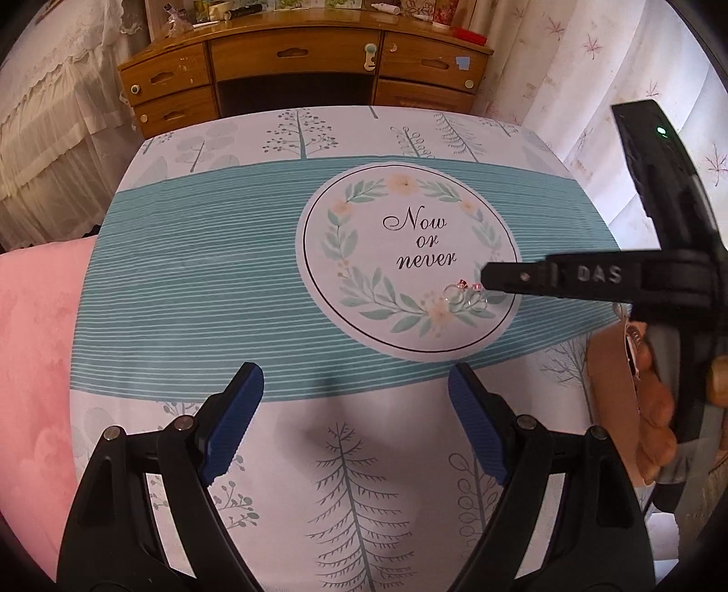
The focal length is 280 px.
From the camera's viewpoint, the closer of the spot at pixel (489,257) and the spot at pixel (359,434) is the spot at pixel (359,434).
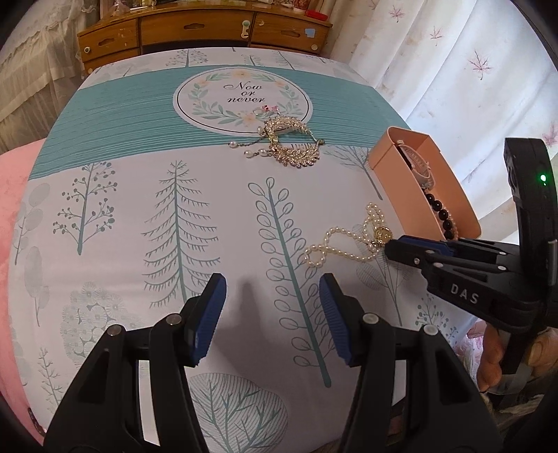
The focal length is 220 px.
From the camera's viewpoint, the closer of the spot at pixel (175,261) and the spot at pixel (138,127) is the spot at pixel (175,261).
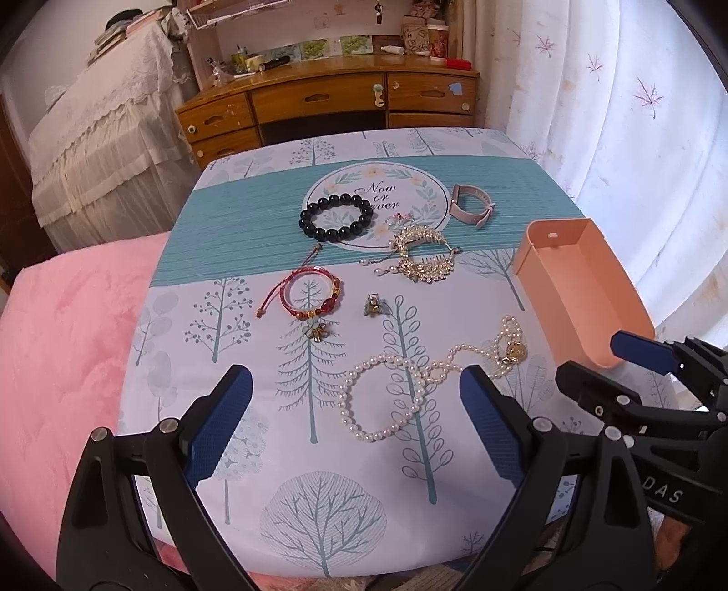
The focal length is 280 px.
From the camera's viewpoint, the closer of the spot at pixel (319,357) and the spot at pixel (215,250) is the spot at pixel (319,357).
